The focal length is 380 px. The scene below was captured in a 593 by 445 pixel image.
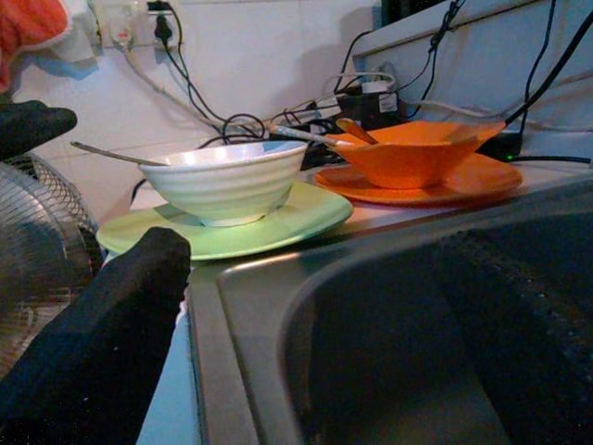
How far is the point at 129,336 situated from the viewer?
0.220 ft

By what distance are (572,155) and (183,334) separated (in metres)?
0.470

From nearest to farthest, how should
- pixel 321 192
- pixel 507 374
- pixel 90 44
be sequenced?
pixel 507 374
pixel 321 192
pixel 90 44

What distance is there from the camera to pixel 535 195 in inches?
13.75

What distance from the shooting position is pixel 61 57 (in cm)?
70.6

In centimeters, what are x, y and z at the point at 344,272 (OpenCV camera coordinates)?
(3.3, 3.8, 25.8)

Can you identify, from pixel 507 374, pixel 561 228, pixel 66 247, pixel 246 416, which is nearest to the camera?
pixel 507 374

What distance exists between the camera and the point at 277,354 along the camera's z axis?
0.178m

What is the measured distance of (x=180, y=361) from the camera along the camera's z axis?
0.174 metres

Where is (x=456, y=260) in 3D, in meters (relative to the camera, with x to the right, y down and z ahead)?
(0.039, 0.011, 0.091)

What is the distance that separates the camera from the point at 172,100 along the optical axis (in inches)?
31.38

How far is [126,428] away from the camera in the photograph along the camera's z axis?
0.069m

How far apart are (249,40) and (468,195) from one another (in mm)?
648

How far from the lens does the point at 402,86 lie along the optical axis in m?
0.745

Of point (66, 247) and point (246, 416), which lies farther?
point (66, 247)

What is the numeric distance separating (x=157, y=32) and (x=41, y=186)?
1.291ft

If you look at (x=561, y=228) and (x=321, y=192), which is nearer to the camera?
(x=561, y=228)

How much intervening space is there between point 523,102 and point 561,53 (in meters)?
0.067

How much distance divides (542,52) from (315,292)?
0.412 meters

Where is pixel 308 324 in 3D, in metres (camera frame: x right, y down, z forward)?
(0.007, 0.064, 0.224)

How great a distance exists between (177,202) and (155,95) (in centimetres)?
56.4

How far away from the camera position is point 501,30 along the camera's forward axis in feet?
1.608

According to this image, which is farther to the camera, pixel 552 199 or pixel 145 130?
pixel 145 130
